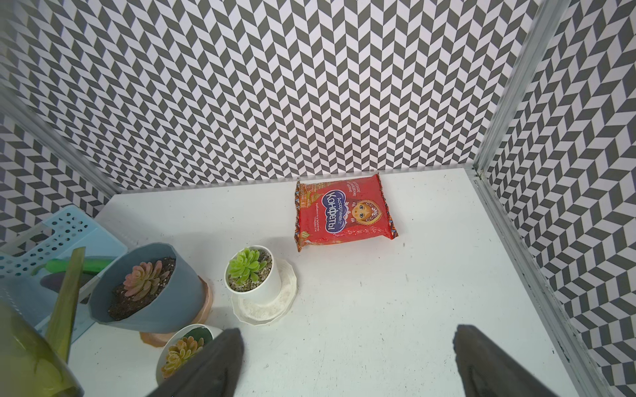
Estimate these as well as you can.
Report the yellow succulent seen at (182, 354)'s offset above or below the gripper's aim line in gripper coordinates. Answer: Move the gripper 27.0 cm down.
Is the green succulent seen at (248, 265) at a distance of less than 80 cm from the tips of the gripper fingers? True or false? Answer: True.
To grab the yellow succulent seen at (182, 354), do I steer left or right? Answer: It's left for the yellow succulent seen at (182, 354).
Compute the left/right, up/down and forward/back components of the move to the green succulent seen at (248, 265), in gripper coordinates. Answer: It's 15.0 cm left, 18.5 cm down and 25.6 cm forward.
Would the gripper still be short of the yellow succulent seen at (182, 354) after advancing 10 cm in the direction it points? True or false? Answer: True.
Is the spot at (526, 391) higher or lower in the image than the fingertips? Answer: The spot at (526, 391) is lower in the image.
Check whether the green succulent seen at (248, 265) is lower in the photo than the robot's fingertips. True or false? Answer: False.
